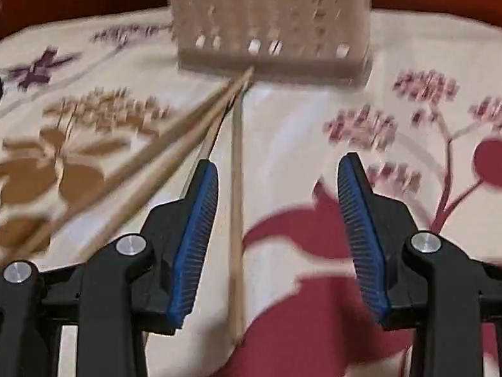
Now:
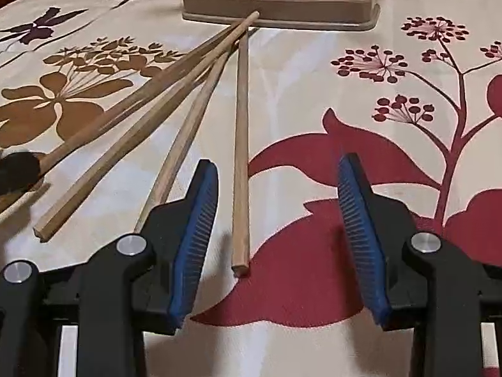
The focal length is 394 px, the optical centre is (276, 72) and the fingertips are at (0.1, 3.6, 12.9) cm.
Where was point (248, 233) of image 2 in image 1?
[243, 307]
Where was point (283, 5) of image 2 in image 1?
[277, 63]
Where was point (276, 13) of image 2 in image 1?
[270, 68]
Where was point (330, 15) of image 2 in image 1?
[323, 73]
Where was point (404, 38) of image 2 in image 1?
[395, 98]
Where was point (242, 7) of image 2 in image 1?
[236, 64]
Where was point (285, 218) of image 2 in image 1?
[277, 292]
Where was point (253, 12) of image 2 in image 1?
[248, 68]
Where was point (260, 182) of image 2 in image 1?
[254, 256]
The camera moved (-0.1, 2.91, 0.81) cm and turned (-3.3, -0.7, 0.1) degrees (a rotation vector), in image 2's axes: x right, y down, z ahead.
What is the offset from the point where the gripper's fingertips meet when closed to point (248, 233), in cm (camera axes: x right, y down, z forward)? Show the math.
Match in image 1: (243, 307)
Lens distortion: too large to triangulate
Estimated depth ≈ 14.6 cm
Right of the camera ≈ -1.1 cm
Down from the camera ≈ 6.3 cm
Offset = (right, down, depth) − fingertips = (-1.1, 6.3, 14.6) − (0.1, 3.6, 12.9) = (-1.2, 2.7, 1.7) cm
If I closed now, would that point be between the fingertips? no
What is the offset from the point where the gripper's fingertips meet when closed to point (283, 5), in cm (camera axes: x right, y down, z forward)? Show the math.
Match in image 1: (277, 63)
Lens distortion: small
Without the rotation = (277, 63) rotated by (3.3, 0.7, -0.1) degrees = (282, 40)
Disparity in y = 40 − 5 = 35 px
Pixels from centre = 40 − 72 = -32 px
Depth = (focal length × move down − pixels from centre × move ahead) / disparity = (394 × 2.91 − (-32) × 0.81) / 35 = (1146.54 − (-25.92)) / 35 = 1172.46 / 35 = 33.5 cm
Right of the camera = (x − centre x) × depth / focal length = (283 − 276) × 33.5 / 394 = 0.6 cm
Down from the camera = (y − centre y) × depth / focal length = (5 − 72) × 33.5 / 394 = -5.7 cm
Offset = (right, down, depth) − fingertips = (0.6, -5.7, 33.5) − (0.1, 3.6, 12.9) = (0.5, -9.3, 20.6) cm
If I closed now, would that point be between the fingertips? no
